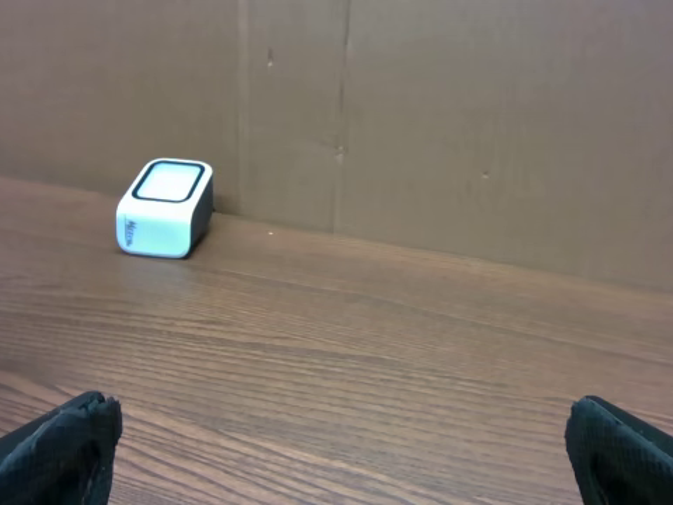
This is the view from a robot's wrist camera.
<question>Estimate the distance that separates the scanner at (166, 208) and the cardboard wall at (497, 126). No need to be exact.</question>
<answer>Around 41 cm</answer>
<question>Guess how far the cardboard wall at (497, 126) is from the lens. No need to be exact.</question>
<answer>Around 55 cm</answer>
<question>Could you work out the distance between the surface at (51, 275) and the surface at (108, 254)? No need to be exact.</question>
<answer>Around 7 cm</answer>
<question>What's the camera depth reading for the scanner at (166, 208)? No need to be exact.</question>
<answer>Around 54 cm</answer>
